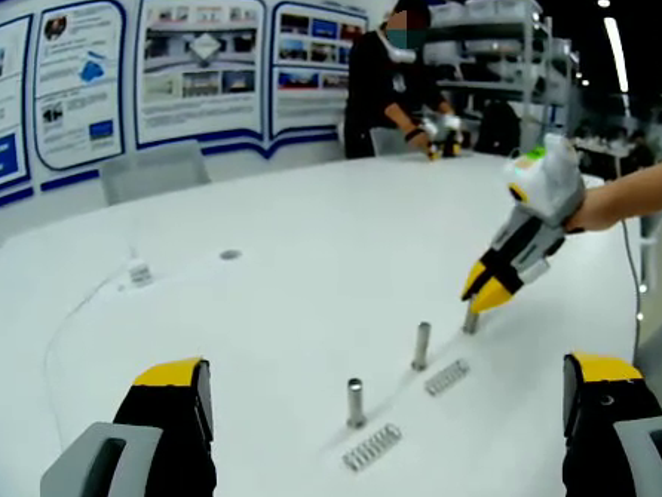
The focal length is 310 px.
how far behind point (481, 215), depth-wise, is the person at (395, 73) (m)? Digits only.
0.681
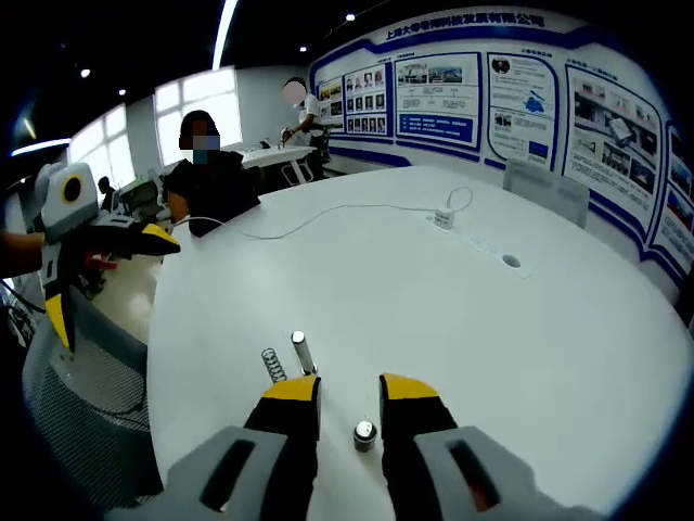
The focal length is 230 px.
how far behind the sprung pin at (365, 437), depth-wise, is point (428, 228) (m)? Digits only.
0.343
